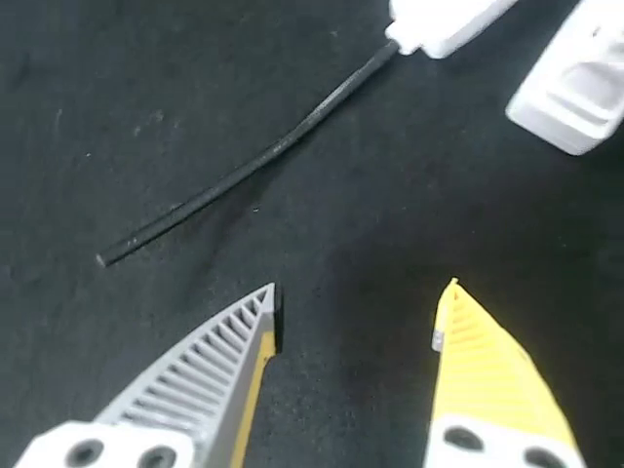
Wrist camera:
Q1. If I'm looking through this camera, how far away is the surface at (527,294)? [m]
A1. It's roughly 0.150 m from the lens.

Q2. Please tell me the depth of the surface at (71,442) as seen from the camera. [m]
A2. Around 0.071 m.

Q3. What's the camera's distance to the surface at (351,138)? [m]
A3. Approximately 0.166 m.

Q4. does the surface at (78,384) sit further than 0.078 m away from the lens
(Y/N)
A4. Y

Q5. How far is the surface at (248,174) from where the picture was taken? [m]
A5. Its depth is about 0.167 m.

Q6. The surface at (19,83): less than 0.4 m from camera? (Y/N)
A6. Y

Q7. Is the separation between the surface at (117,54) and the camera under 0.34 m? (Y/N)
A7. Y

